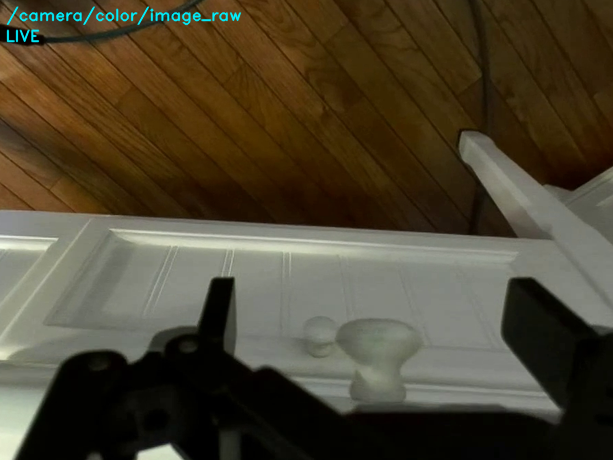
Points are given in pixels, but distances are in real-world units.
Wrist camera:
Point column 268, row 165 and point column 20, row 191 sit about 20.4 inches from each other.
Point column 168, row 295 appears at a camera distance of 17.1 inches.
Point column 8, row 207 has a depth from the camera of 40.5 inches.
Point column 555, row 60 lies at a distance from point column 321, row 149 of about 18.0 inches.
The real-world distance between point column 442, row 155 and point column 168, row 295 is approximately 29.3 inches.
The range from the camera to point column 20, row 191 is 39.9 inches.
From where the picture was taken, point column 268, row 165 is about 40.0 inches away.
